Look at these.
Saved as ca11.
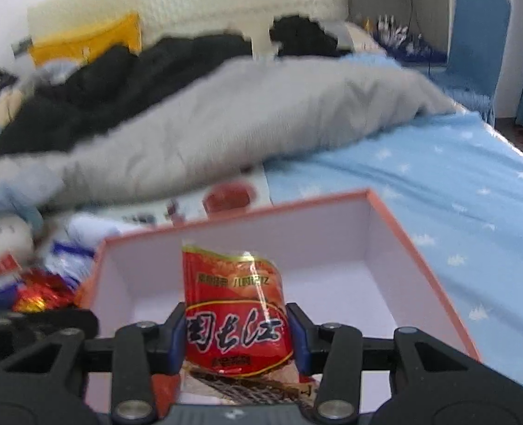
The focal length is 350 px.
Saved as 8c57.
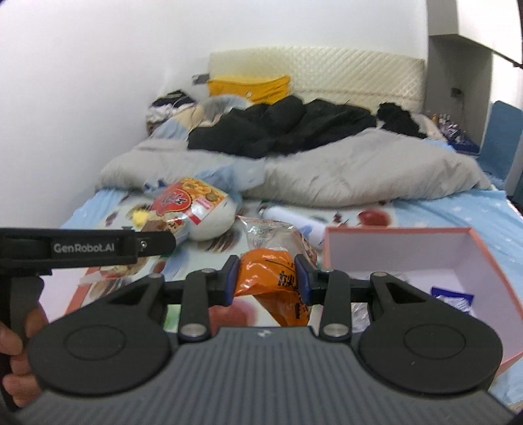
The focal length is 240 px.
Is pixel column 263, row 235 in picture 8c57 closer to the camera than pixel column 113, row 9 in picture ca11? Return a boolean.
True
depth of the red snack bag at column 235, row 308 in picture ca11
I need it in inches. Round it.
5 inches
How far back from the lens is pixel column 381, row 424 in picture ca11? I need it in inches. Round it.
2 inches
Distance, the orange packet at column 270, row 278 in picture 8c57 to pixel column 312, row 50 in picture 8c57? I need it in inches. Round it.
78 inches
